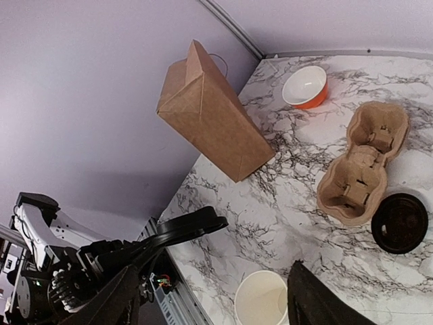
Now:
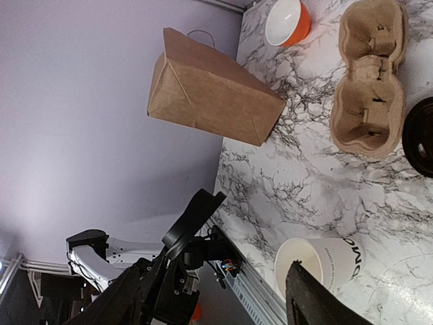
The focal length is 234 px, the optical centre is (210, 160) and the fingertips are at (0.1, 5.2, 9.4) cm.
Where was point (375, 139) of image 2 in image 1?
[350, 210]
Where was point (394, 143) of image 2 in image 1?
[367, 218]
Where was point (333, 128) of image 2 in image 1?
[319, 191]
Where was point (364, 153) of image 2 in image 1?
[341, 218]
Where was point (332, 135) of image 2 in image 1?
[317, 196]
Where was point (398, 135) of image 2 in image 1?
[372, 213]
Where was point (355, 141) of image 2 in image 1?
[335, 207]
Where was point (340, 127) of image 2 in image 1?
[325, 192]
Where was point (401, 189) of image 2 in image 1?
[358, 255]
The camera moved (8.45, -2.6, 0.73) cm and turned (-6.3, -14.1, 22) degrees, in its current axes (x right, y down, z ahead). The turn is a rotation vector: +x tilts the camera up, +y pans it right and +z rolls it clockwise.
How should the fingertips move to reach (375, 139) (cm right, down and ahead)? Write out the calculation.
In image 1: (350, 210)
Lens distortion: noticeable, but triangulation still works here
Without the rotation = (350, 210) rotated by (6.3, 14.1, -22) degrees = (448, 112)
Disparity in x = 448 - 375 = 73 px
Pixels from centre = 448 - 210 = 238 px
Depth = (focal length * move right - pixels from centre * move ahead) / disparity = (234 * 8.45 - 238 * 0.73) / 73 = (1977.3 - 173.74) / 73 = 1803.56 / 73 = 24.7 cm
Right of the camera ≈ 21.0 cm
Down from the camera ≈ -2.8 cm
Offset = (right, down, depth) - fingertips = (21.0, -2.8, 24.7) - (0.1, 5.2, 9.4) = (20.9, -8.0, 15.3) cm
Is that point where the fingertips would close? no
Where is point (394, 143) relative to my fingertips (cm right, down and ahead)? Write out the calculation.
In image 1: (367, 218)
Lens distortion: too large to triangulate
Depth by eye ≈ 19.8 cm
Right of the camera ≈ 19.8 cm
Down from the camera ≈ -1.8 cm
Offset = (right, down, depth) - fingertips = (19.8, -1.8, 19.8) - (0.1, 5.2, 9.4) = (19.7, -7.0, 10.4) cm
Is that point where the fingertips would close? no
